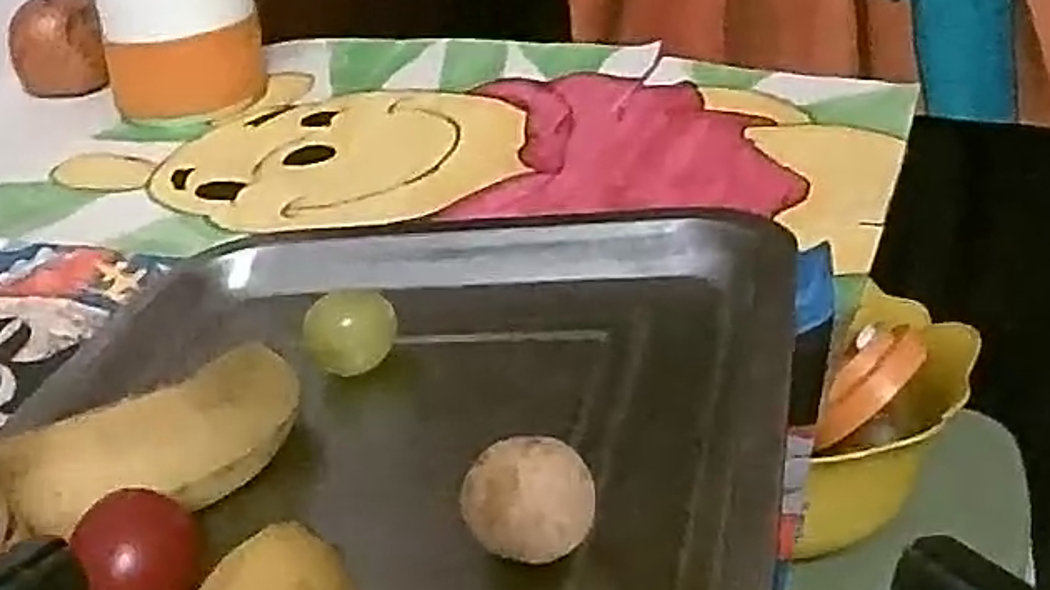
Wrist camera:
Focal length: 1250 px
**Question:** Which side of the red tomato at (137,545) would I tap, right or left as seen in the image, to move it farther from the small brown round fruit at (525,500)?
**Answer:** right

**Question:** If a push sent the red tomato at (137,545) sliding toward the small brown round fruit at (525,500), which direction would it head from the camera's viewpoint, left or right?
**Answer:** right

